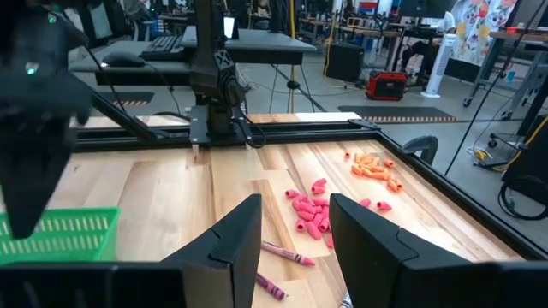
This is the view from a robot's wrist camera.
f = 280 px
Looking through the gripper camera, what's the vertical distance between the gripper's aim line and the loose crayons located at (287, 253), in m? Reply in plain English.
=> About 0.172 m down.
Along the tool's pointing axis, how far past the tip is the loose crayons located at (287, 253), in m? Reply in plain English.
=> Something like 0.174 m.
